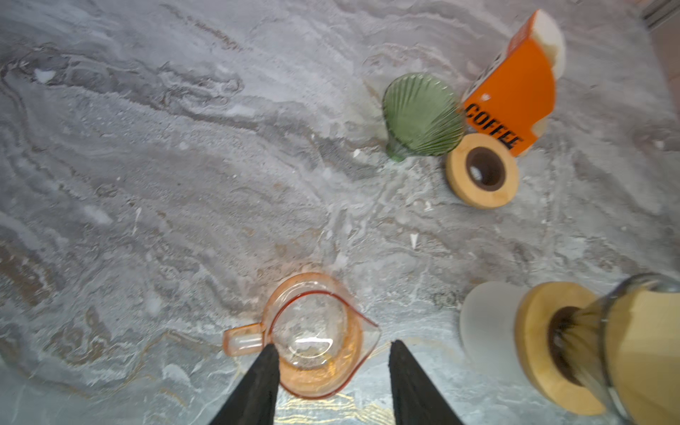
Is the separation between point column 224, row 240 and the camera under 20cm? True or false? False
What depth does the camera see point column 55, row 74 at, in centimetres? About 28.8cm from the camera.
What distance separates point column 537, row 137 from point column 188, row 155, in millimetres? They're about 454mm apart.
